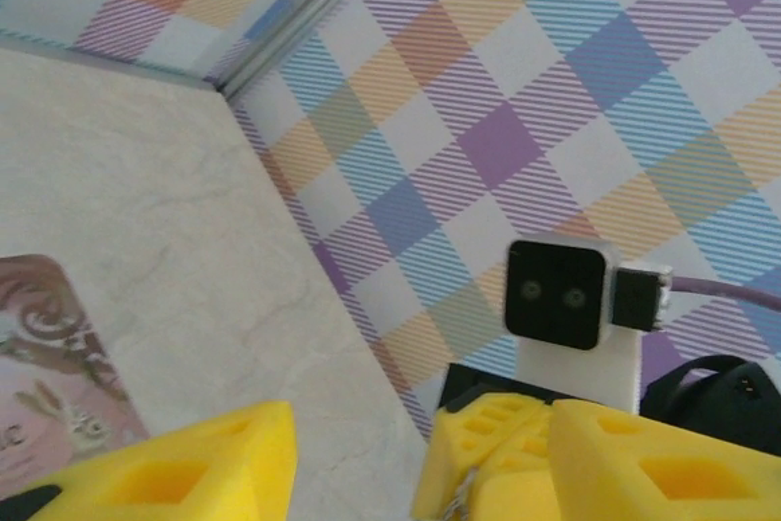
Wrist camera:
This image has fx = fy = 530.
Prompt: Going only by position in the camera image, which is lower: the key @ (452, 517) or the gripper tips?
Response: The key @ (452, 517).

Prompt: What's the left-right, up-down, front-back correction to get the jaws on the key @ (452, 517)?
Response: 0.8 centimetres right, then 5.4 centimetres down, then 2.0 centimetres forward.

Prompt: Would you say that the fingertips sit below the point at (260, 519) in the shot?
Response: No.

